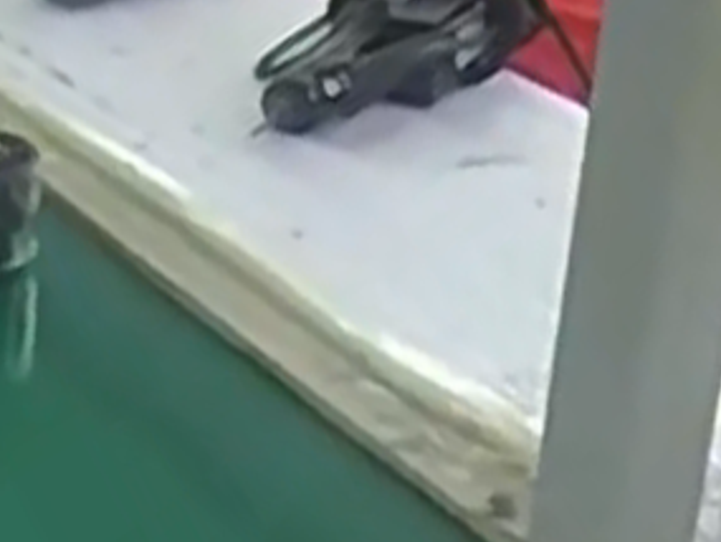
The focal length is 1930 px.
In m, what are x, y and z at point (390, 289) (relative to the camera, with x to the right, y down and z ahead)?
(0.013, 0.008, 0.841)

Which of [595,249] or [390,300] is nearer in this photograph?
[595,249]

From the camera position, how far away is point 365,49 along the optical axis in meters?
1.05

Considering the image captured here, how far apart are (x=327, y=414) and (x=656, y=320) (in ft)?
0.55

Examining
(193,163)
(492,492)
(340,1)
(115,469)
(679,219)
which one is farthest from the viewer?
(340,1)

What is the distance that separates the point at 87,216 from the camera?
2.808 feet

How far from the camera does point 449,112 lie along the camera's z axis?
1042mm

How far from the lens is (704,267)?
2.037 ft

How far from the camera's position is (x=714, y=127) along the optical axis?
599mm

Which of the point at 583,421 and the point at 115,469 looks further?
the point at 115,469

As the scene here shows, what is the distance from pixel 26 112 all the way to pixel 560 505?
1.530ft

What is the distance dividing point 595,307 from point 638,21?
0.10 m

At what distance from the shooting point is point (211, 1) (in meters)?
1.21

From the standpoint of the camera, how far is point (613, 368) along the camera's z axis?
0.64 m

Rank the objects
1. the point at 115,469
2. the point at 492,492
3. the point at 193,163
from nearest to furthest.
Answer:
the point at 492,492, the point at 115,469, the point at 193,163

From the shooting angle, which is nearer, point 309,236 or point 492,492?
point 492,492

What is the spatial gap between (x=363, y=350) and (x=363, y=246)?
116 millimetres

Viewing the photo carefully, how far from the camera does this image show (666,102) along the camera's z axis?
59.6 cm

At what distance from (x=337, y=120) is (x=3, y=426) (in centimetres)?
26.5

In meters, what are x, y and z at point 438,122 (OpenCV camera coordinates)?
(0.041, -0.079, 1.031)

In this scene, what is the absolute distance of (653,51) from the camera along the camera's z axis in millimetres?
594

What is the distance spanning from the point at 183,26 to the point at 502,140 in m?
0.28

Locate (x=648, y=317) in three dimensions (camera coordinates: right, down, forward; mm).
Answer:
(91, 15, 626)
